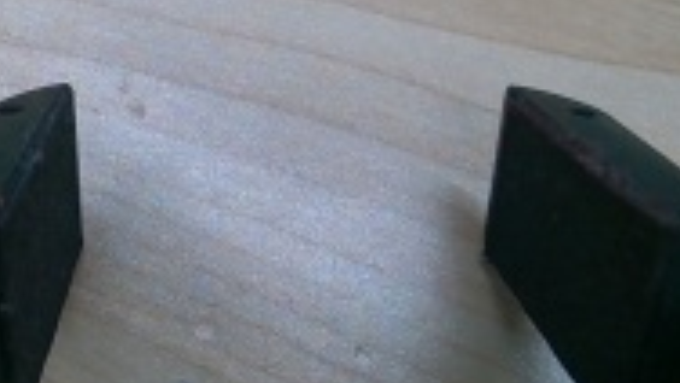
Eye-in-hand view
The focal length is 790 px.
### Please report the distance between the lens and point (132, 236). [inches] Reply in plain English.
The camera is 4 in from point (132, 236).

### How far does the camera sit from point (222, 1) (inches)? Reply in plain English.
Somewhere near 5 in.

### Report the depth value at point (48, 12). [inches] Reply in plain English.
That's 5 in.

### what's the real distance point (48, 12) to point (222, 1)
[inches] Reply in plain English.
They're about 1 in apart.

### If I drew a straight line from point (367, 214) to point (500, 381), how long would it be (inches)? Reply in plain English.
About 1 in apart.

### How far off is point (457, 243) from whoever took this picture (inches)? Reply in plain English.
It's about 5 in away.

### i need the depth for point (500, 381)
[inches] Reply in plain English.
I'd estimate 4 in.

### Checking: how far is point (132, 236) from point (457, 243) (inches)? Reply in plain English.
Close to 2 in.

